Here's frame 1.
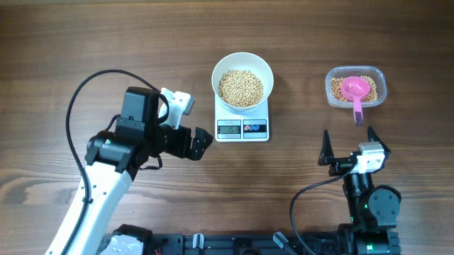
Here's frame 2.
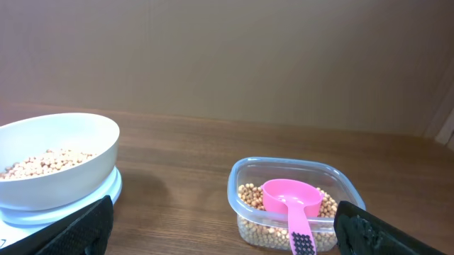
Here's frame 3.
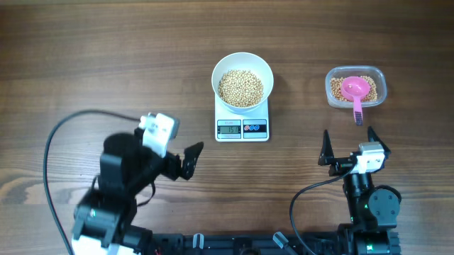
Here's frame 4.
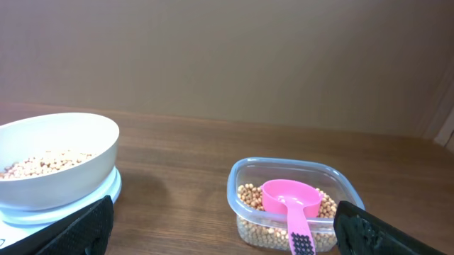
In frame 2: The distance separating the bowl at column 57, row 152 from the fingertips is 354 mm.
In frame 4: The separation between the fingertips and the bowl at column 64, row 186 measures 235 mm.
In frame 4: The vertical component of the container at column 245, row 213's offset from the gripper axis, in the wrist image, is 118 mm down.
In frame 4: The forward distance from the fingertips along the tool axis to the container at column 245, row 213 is 116 mm.
